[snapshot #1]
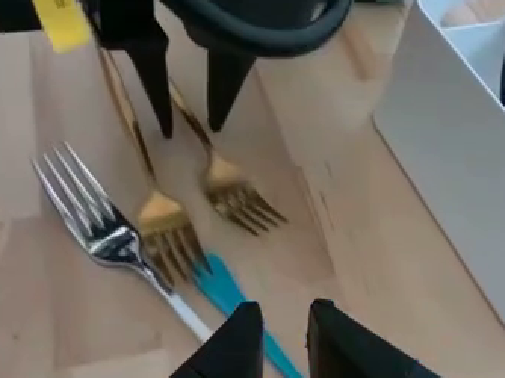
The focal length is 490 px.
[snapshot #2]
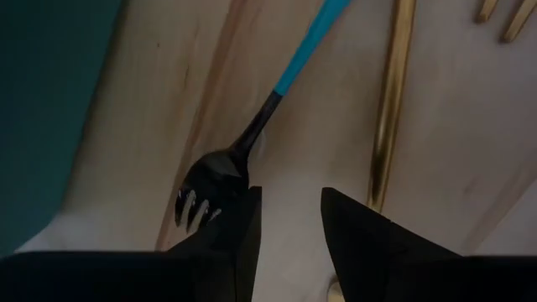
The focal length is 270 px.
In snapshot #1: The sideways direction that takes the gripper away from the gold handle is right.
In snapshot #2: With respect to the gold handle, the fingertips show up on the left side of the frame.
